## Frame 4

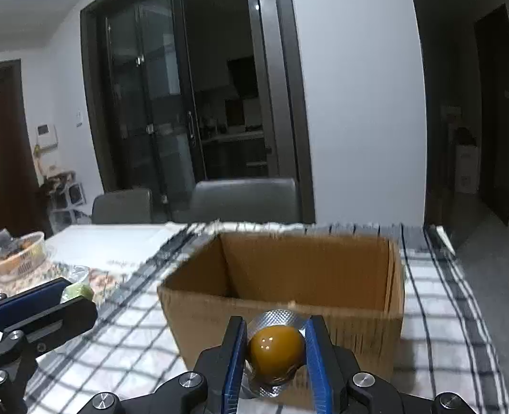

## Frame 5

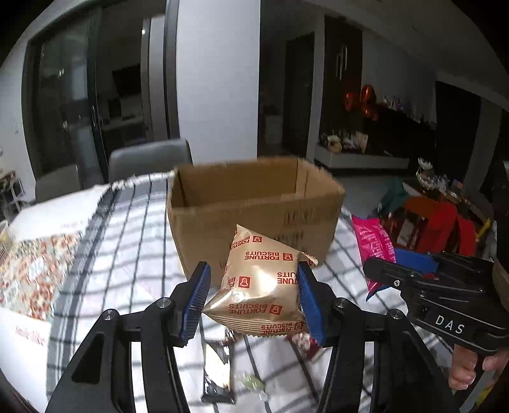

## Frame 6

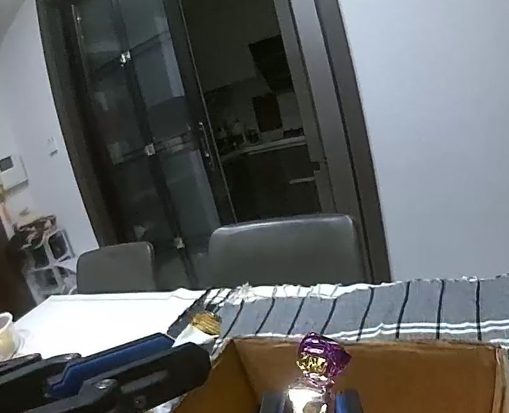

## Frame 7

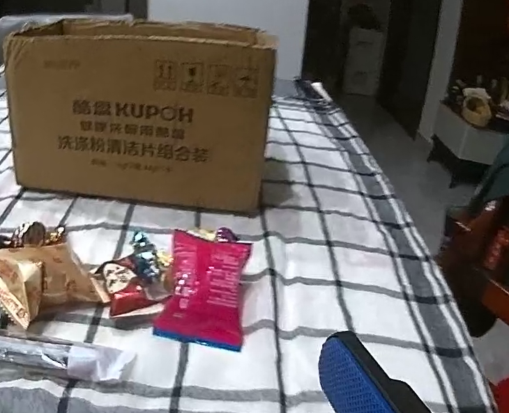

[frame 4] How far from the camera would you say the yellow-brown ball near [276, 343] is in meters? 0.10 metres
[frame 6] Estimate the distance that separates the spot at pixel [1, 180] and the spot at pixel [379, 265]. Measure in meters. 2.27 metres
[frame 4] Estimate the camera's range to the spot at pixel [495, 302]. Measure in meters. 1.18 metres
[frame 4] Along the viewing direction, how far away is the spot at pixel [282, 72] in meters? 1.46 metres
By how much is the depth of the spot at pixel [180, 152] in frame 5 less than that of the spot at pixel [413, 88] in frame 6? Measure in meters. 0.51 metres
